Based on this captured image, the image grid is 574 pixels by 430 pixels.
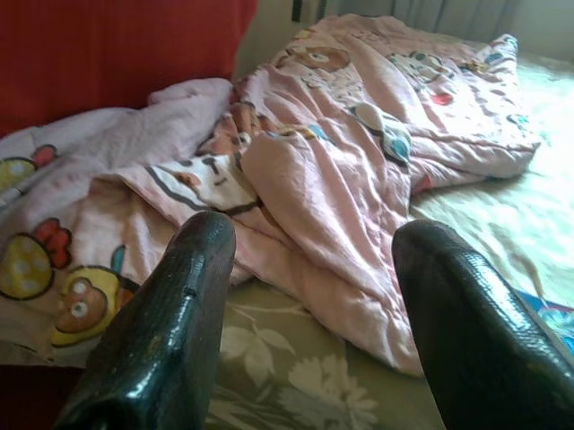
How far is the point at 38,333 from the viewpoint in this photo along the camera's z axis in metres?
0.36

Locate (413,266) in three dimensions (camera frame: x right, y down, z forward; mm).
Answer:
(32, 13, 90)

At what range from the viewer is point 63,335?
327 mm

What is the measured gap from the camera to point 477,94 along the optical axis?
0.87 meters

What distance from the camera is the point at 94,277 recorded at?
34.3 centimetres

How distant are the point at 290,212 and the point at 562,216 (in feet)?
1.55

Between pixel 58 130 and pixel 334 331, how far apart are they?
430mm

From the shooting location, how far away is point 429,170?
1.771ft

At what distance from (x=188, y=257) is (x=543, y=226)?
2.048 ft

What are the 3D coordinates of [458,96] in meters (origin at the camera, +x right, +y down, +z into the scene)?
(0.407, -0.278, 0.843)

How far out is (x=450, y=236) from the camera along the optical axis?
3.23 inches

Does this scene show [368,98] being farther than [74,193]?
Yes

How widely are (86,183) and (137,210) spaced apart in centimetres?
8.0

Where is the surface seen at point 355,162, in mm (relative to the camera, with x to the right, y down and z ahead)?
(91, -68, 476)

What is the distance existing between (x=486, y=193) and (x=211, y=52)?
0.55 m

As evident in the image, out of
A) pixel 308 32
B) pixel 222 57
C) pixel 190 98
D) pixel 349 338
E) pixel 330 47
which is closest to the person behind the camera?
pixel 349 338

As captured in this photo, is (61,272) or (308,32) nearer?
(61,272)

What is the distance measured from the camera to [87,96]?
0.51 metres

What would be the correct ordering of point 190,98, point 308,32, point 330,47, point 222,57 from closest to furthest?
point 190,98
point 222,57
point 330,47
point 308,32

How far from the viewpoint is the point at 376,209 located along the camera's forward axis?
457mm

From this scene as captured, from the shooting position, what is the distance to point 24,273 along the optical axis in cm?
36.7

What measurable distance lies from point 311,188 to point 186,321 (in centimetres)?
35.0

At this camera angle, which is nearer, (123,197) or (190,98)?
(123,197)
